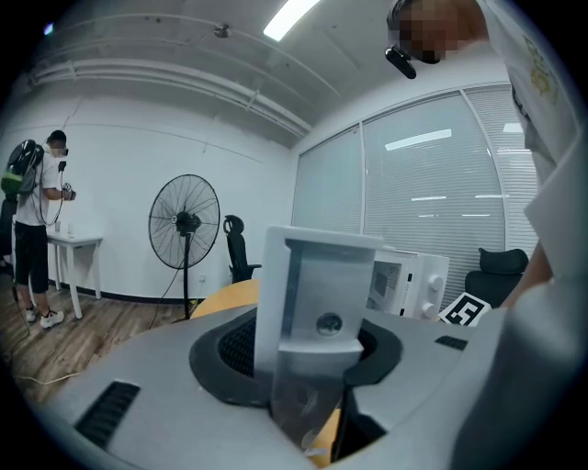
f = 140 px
<question>I want to know how far the surface at column 202, row 270 is from the camera. Measure in m.</question>
<answer>1.53 meters</answer>
<question>So is the surface at column 387, row 302 further from the camera than 0.28 meters, would you say? (yes/no)</question>
<answer>yes</answer>
<question>Compute the norm of the vector from the surface at column 202, row 270 to the surface at column 387, row 302. Measure in m.</question>
<answer>1.88 meters</answer>
<question>What's the distance to the surface at column 355, row 214 from the camera position? Measure in m.</question>
<answer>1.24 meters</answer>
